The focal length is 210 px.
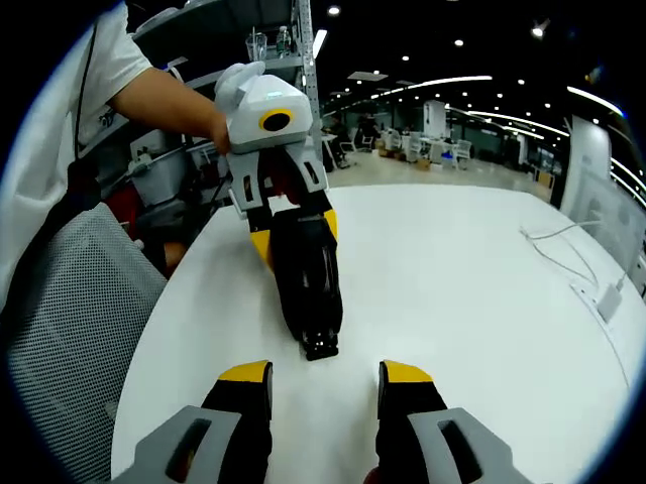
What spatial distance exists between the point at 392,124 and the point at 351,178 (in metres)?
2.782

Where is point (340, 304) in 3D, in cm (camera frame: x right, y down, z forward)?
(1.1, 3.5, 15.3)

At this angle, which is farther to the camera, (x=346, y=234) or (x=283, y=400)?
(x=346, y=234)

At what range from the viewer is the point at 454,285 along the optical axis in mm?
193

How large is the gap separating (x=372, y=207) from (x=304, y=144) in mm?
201

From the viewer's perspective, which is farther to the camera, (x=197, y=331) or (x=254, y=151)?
(x=254, y=151)

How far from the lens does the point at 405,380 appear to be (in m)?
0.081

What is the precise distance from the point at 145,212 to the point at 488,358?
1.530 metres

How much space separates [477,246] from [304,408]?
0.961 ft

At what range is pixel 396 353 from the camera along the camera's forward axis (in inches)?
5.54

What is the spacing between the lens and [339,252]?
0.253 meters

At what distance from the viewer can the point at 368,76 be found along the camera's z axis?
3.309 meters

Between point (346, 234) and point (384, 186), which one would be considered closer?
point (346, 234)

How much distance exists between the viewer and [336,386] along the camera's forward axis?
123 mm

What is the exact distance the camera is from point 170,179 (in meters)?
0.900

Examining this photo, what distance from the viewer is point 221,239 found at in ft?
1.005

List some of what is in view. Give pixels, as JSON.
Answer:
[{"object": "ceiling lights", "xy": [333, 13]}]

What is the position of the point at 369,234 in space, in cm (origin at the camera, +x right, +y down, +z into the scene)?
(6.0, -3.0, 28.5)
